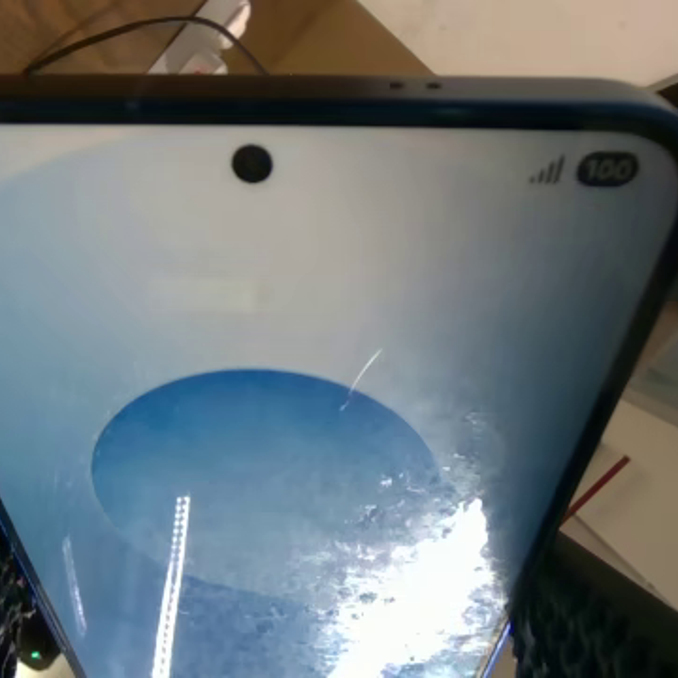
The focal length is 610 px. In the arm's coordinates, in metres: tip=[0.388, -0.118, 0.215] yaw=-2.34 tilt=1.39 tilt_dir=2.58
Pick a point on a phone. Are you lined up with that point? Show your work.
Phone: pixel (275, 294)
Spot straight below the gripper: left of the picture
Gap right in the picture ≈ 0.034 m
Gap up in the picture ≈ 0.031 m
Picture right, in the arm's axes = (cos(yaw), sin(yaw)) = (cos(-2.34), sin(-2.34)) = (-0.696, -0.718)
Picture up, in the arm's axes = (-sin(yaw), cos(yaw)) = (0.718, -0.696)
Move = gap right × picture right + gap up × picture up = 0.034 × (-0.696, -0.718) + 0.031 × (0.718, -0.696) = (-0.001, -0.046) m
Goal = tip + move = (0.388, -0.118) + (-0.001, -0.046) = (0.387, -0.164) m
Length of the move = √((-0.001)² + (-0.046)²) = 0.046 m
Lined up (within 0.02 m)? 0.046 ≥ 0.02, so no
